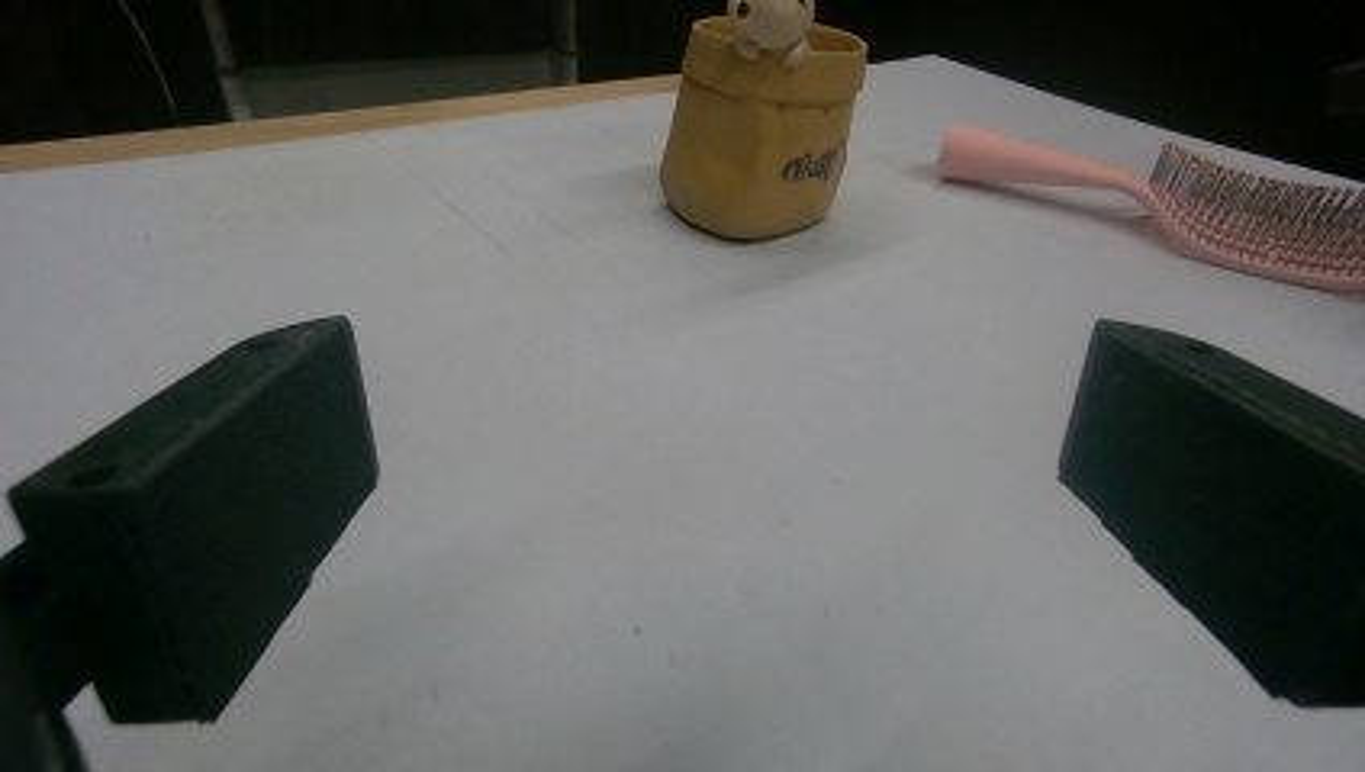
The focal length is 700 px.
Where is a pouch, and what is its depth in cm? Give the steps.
Position in the image: (767, 130)
Edge pixels: (677, 100), (847, 136)
Size in pixels = √((847 - 677)² + (136 - 100)²) = 174 px
Real size ≈ 7.4 cm
Distance from the camera = focal length × real size / size in pixels = 700 × 7.4 / 174 = 29.8 cm
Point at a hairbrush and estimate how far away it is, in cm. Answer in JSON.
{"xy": [1224, 201], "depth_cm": 34.5}
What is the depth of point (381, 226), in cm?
28.4
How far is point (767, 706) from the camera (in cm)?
14.0
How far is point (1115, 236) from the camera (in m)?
0.358
